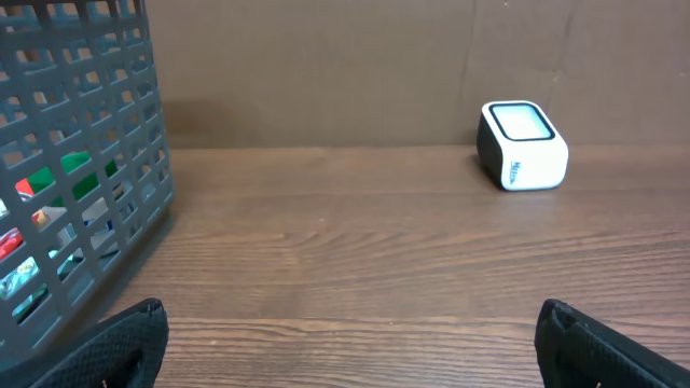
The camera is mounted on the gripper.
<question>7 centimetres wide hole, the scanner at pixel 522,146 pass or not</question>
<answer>no</answer>
